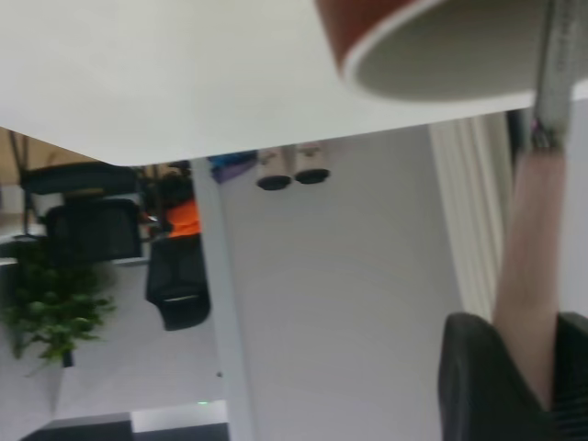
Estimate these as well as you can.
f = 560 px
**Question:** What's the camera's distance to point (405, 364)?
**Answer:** The camera is 1348 millimeters from point (405, 364).

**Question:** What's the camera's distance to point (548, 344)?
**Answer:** The camera is 118 millimeters from point (548, 344).

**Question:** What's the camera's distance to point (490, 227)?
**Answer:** The camera is 1111 millimeters from point (490, 227).

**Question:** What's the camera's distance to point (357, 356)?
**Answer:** The camera is 1369 millimeters from point (357, 356).

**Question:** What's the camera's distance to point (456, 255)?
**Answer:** The camera is 1334 millimeters from point (456, 255).

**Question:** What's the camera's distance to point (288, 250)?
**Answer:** The camera is 1417 millimeters from point (288, 250).

